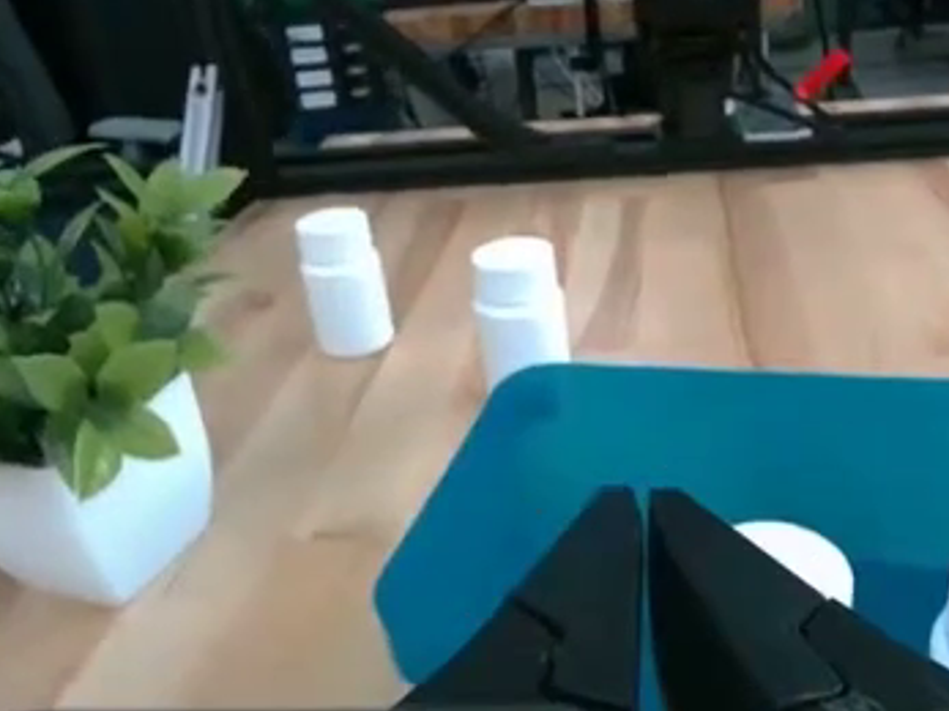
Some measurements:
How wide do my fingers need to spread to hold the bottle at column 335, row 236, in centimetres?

About 4 cm

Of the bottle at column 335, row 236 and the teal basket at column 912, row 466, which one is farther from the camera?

The bottle

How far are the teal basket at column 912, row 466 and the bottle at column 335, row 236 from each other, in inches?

About 11 in

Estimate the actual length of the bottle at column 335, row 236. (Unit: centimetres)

About 8 cm

